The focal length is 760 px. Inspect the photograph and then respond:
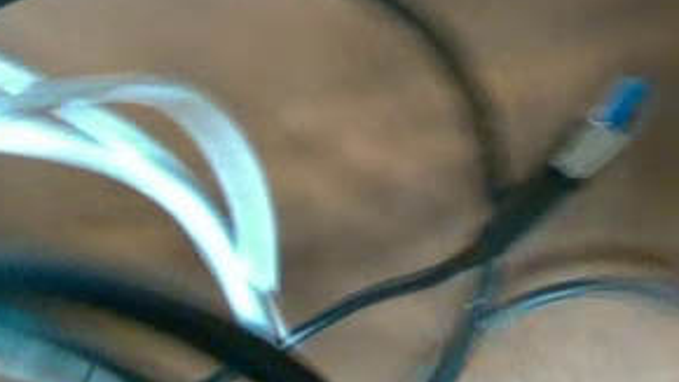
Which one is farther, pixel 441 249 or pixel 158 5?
pixel 158 5

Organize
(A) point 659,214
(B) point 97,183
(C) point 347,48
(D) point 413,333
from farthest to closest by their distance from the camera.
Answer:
(B) point 97,183, (C) point 347,48, (D) point 413,333, (A) point 659,214

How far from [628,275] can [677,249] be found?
0.015 metres

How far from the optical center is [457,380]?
0.743 ft

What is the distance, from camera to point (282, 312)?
0.841 feet

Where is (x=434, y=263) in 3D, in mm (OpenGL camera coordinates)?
(30, -23, -238)

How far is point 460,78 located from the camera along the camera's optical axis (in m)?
0.247

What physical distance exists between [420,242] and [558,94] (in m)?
0.062

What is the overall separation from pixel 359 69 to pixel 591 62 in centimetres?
7.6

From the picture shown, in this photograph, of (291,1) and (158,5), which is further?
(158,5)

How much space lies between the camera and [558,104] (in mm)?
232

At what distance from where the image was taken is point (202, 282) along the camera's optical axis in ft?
0.895

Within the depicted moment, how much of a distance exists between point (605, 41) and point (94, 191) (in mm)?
194

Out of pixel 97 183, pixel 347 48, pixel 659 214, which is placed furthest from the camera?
pixel 97 183

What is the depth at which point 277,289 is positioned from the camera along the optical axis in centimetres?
25.9

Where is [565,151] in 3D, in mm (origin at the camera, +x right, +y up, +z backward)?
(68, 12, -228)

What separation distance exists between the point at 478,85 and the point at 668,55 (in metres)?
0.056

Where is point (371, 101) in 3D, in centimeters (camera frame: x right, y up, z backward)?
(1.1, 2.9, -25.9)

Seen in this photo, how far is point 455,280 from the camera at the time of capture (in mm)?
234

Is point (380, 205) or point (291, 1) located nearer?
point (380, 205)

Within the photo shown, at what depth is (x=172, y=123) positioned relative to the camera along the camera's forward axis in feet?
0.955

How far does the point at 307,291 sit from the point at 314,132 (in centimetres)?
5.5

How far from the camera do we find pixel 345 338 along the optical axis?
0.803ft
